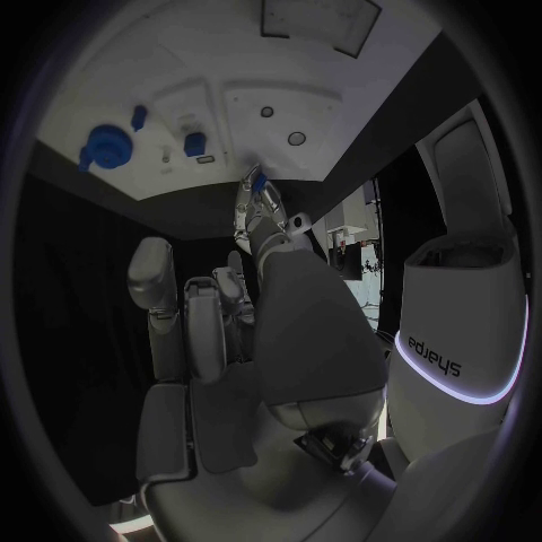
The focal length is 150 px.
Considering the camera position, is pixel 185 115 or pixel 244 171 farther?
pixel 244 171

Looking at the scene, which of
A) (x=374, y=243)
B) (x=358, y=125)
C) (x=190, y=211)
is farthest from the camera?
(x=374, y=243)

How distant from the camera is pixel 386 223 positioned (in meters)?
0.780

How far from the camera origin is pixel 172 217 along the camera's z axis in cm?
35.0

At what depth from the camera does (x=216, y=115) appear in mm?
114

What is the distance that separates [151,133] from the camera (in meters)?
0.110

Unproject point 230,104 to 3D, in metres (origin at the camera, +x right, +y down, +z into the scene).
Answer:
(-0.034, -0.123, 0.105)

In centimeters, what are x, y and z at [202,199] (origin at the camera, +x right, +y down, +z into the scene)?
(-13.8, -12.1, 29.3)

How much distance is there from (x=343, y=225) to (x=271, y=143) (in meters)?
1.337

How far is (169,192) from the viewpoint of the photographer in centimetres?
23.8

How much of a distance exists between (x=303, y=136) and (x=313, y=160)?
0.184 feet

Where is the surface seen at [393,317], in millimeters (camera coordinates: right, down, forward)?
(826, 253, 757)

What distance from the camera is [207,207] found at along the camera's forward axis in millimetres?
335

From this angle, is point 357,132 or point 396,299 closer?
point 357,132

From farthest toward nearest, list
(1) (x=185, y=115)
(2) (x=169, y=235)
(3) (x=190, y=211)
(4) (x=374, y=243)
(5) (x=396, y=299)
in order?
(4) (x=374, y=243) > (5) (x=396, y=299) > (2) (x=169, y=235) > (3) (x=190, y=211) > (1) (x=185, y=115)

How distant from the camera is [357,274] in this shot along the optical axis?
128.4 cm

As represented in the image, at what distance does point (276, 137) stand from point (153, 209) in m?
0.304

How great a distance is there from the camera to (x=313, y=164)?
20.6 cm

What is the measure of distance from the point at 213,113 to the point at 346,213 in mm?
1444

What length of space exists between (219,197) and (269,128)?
0.631 ft

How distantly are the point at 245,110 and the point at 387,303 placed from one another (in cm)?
112.2

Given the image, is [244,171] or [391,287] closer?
[244,171]

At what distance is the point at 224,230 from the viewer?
541 mm
